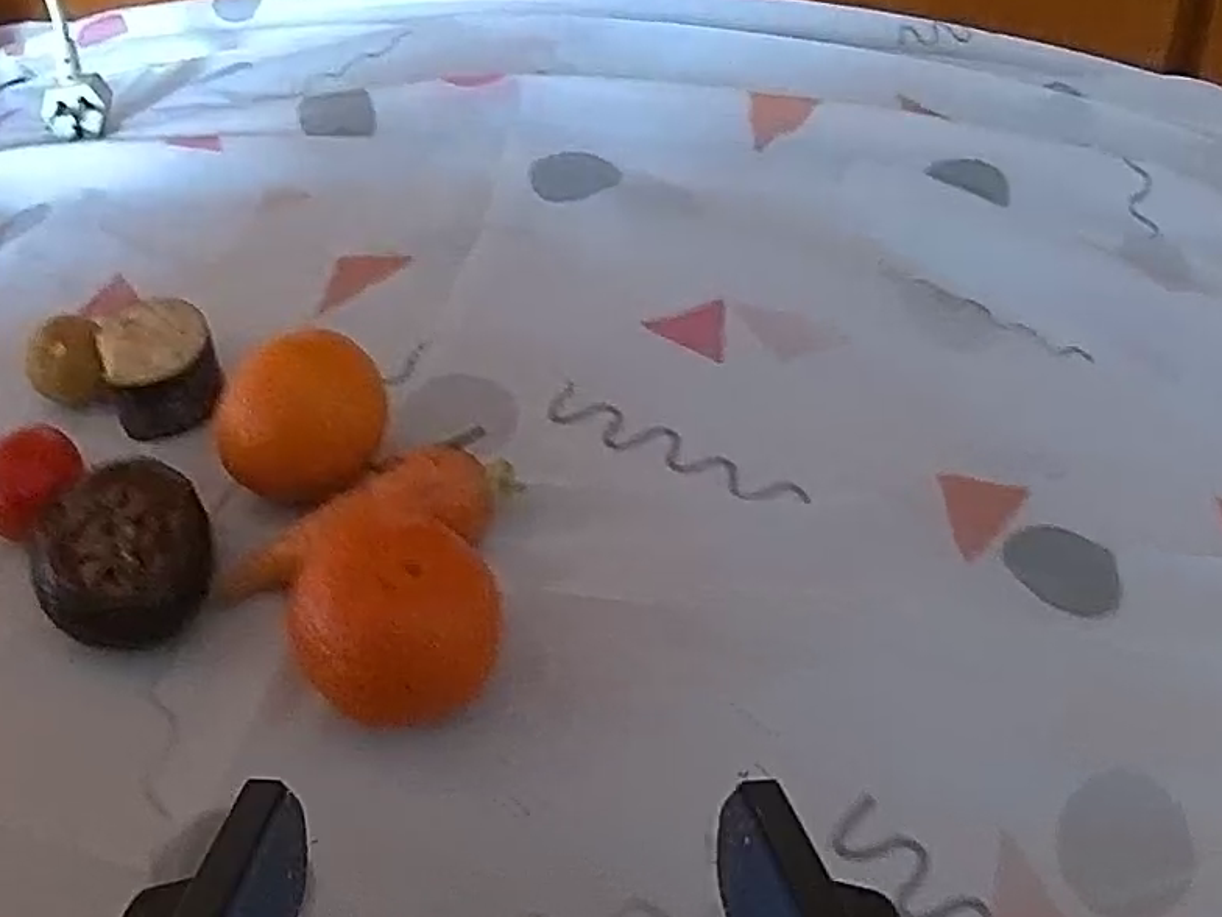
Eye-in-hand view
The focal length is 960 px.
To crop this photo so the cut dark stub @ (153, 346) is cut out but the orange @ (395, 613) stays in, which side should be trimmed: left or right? left
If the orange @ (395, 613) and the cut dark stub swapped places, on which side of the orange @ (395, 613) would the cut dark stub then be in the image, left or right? right
